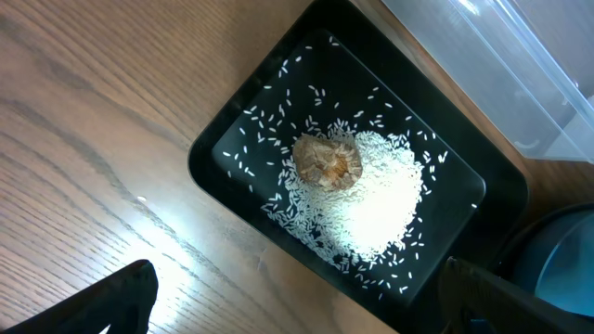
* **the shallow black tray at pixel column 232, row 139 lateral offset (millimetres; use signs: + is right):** -57
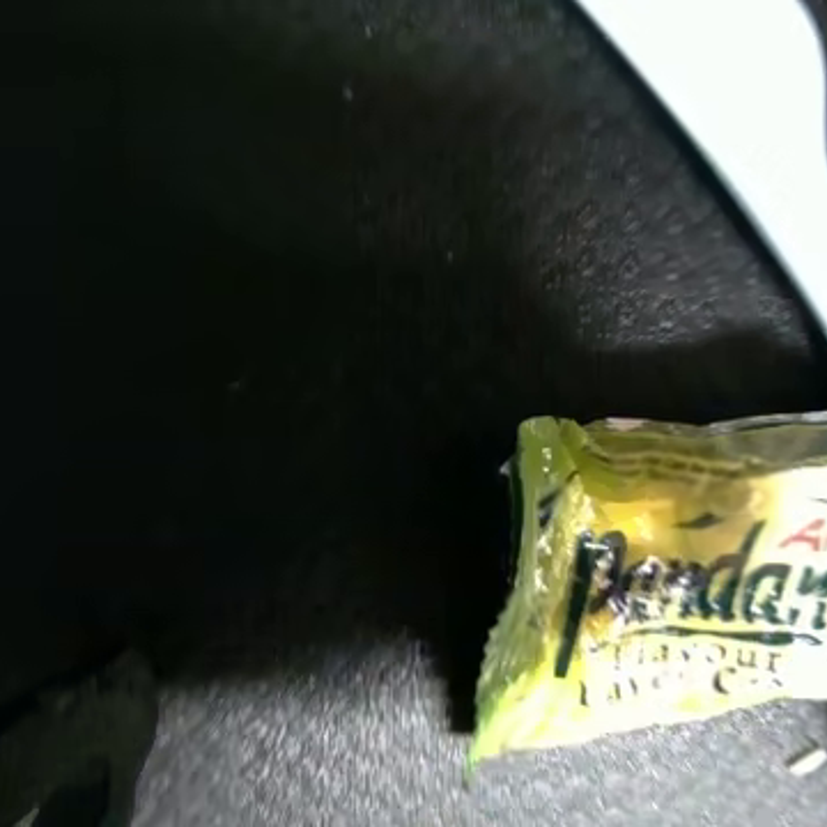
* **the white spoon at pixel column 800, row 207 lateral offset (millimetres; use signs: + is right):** 45
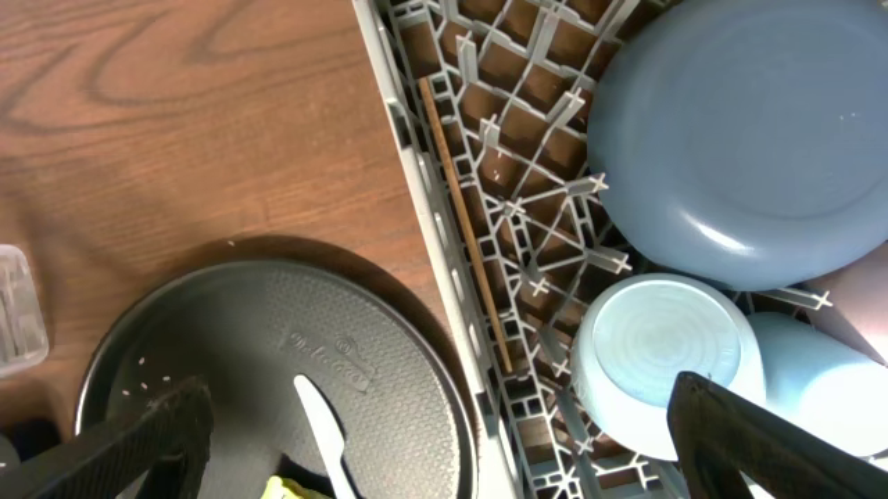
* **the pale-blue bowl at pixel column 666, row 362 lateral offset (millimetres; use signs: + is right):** 135
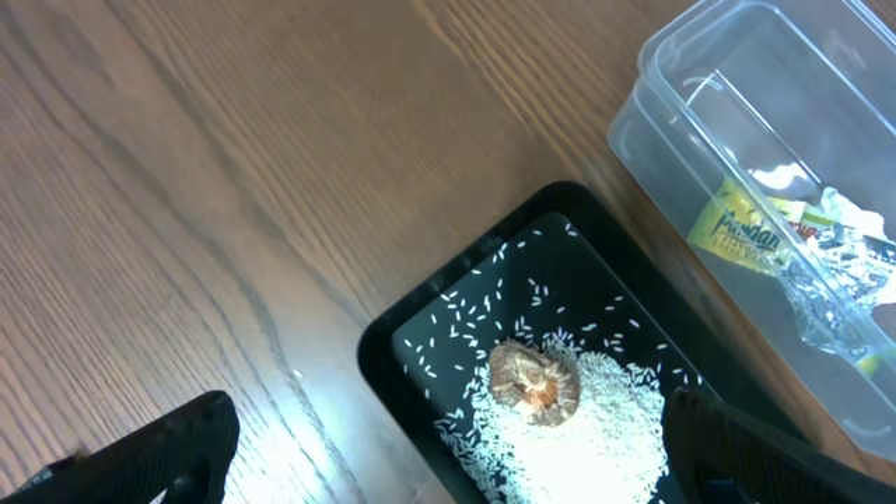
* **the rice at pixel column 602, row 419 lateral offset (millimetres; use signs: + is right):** 104
